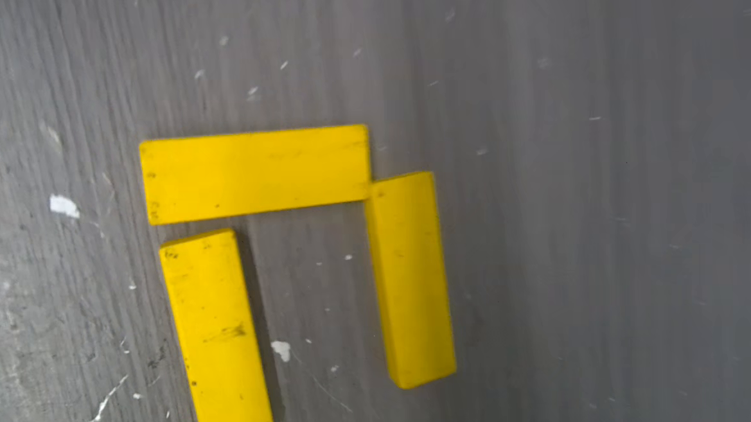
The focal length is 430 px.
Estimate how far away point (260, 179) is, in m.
0.159
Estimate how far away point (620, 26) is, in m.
0.210
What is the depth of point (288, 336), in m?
0.184
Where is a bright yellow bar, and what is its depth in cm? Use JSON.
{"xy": [211, 176], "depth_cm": 15.5}
